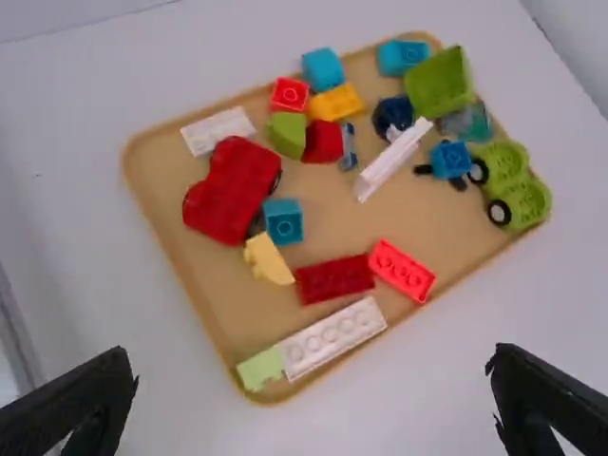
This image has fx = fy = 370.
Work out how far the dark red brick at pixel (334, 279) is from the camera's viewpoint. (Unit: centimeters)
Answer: roughly 32 cm
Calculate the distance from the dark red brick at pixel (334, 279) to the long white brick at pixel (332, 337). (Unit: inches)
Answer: roughly 2 in
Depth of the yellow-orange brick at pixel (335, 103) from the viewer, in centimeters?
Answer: roughly 37 cm
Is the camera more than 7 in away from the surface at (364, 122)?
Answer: yep
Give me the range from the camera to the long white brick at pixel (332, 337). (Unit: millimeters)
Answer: roughly 313 mm
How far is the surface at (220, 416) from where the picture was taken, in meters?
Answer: roughly 0.29 m
